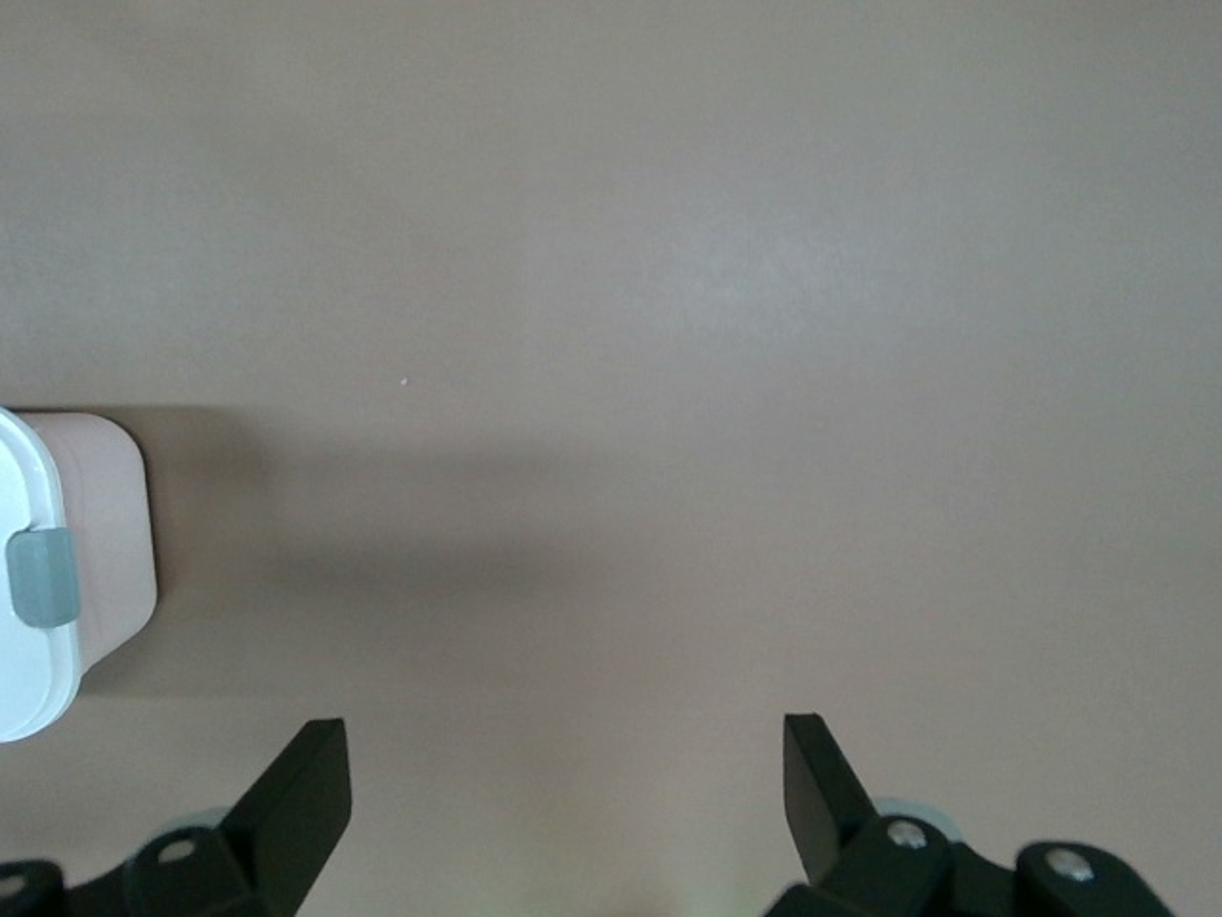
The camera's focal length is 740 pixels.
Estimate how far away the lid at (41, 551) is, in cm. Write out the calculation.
Physical size ≈ 19.6 cm
Endpoints: (41, 442), (41, 728)
Size in pixels = 728 − 442 = 286 px
Depth = focal length × physical size ÷ size in pixels = 740 × 19.6 ÷ 286 = 50.7 cm
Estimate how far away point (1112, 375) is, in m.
0.598
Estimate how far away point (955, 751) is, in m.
0.652
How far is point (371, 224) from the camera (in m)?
0.589
